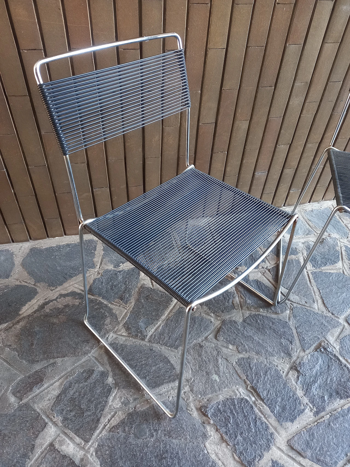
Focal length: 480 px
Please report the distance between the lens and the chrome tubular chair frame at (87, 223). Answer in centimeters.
around 120.9 cm
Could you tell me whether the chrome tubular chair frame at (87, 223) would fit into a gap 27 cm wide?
nope
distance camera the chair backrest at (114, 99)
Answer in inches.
around 47.6 in
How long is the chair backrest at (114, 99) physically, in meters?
around 0.362 m
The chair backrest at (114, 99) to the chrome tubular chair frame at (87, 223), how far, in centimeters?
around 31.9 cm
